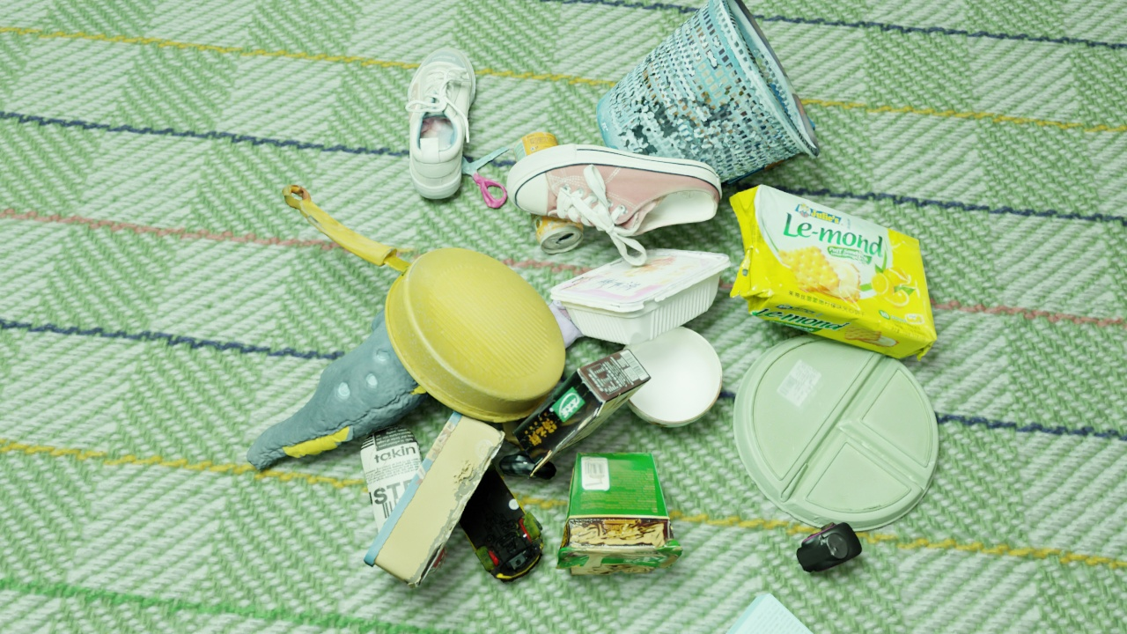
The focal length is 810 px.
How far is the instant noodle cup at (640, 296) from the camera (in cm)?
89.4
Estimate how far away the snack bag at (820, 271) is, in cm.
90.9
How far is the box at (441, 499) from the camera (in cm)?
78.5
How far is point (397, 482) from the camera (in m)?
0.814
